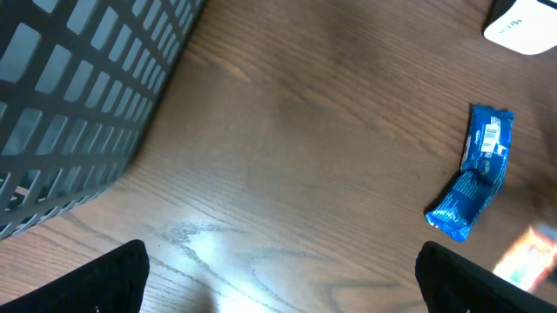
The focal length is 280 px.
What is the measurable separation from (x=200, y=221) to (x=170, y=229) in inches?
1.55

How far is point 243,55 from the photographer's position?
36.6 centimetres

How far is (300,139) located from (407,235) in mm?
196

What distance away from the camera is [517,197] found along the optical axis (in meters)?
0.398

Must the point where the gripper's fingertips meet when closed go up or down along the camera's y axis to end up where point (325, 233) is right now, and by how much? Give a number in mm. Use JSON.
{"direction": "down", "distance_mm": 67}

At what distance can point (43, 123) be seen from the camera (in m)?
0.157

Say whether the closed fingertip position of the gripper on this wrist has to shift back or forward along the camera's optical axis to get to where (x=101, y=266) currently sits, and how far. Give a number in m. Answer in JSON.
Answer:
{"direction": "back", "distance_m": 0.018}

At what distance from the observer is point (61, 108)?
165 millimetres

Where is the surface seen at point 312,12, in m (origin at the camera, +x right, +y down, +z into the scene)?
(0.044, -0.193, 0.376)

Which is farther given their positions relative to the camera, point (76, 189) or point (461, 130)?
point (461, 130)

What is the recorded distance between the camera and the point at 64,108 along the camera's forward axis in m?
0.168

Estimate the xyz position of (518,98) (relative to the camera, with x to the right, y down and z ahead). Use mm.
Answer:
(341, -84, 400)

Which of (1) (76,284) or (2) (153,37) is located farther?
(2) (153,37)

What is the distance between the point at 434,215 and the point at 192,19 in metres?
0.388

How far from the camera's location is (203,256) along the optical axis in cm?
35.9

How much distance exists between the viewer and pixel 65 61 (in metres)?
0.153

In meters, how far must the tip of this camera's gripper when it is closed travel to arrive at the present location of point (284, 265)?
0.293

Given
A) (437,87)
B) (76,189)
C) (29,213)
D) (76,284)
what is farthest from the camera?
(437,87)

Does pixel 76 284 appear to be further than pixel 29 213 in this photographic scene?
No

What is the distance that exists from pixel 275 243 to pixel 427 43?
1.128 feet

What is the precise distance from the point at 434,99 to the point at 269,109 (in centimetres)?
23.0

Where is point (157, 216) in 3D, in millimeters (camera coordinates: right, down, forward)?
(-154, 74, 355)

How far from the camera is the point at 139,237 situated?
352mm

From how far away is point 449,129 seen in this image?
15.36 inches

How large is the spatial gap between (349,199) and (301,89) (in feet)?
0.523

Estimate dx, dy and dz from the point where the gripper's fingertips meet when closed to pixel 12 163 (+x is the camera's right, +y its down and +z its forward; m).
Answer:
(-0.141, -0.030, 0.053)

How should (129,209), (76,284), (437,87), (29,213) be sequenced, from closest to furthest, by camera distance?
(76,284)
(29,213)
(129,209)
(437,87)
